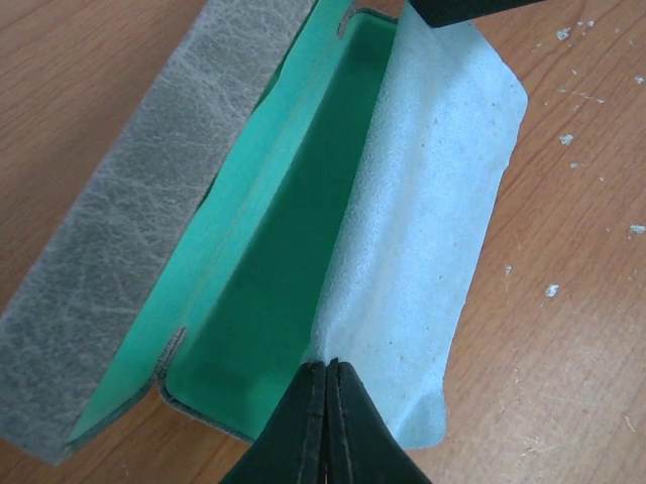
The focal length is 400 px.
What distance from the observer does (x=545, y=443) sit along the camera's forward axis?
5.32 inches

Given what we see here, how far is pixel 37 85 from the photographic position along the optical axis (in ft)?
0.511

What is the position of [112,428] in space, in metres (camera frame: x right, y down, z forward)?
(-0.067, 0.060, 0.127)

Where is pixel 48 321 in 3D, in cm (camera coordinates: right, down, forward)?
(-3.9, 1.1, 5.6)

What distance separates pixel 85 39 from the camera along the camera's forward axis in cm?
16.3

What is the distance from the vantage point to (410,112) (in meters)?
0.124

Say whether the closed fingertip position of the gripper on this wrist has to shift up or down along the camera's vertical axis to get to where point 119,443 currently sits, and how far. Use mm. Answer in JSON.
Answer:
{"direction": "down", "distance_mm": 29}

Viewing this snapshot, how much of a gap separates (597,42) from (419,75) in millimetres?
120

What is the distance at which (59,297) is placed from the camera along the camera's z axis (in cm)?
5.7

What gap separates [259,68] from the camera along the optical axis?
0.240 feet

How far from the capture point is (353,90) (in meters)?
0.161

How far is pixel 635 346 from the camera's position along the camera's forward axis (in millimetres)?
146

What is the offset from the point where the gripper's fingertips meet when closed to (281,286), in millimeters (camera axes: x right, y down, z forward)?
(-15, -19, 46)

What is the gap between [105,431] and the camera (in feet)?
0.414

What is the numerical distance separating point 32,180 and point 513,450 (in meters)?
0.197

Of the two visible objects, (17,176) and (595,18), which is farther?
(595,18)

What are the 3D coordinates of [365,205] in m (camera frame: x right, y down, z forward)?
(0.013, -0.011, 0.112)

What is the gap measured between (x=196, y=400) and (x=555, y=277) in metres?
0.139

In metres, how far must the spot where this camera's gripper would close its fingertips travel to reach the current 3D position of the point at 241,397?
0.047

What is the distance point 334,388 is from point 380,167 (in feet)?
0.212

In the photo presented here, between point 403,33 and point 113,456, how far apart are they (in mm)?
164

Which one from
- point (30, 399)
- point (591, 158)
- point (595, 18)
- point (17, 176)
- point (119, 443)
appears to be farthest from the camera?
point (595, 18)

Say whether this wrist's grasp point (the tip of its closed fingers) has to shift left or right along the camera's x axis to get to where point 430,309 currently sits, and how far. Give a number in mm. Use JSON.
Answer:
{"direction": "right", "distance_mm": 37}

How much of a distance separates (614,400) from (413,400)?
76mm

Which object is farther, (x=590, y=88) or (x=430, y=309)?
(x=590, y=88)

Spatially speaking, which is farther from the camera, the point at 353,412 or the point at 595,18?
the point at 595,18

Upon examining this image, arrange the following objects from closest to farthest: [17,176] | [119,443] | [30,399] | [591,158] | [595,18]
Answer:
1. [30,399]
2. [119,443]
3. [17,176]
4. [591,158]
5. [595,18]
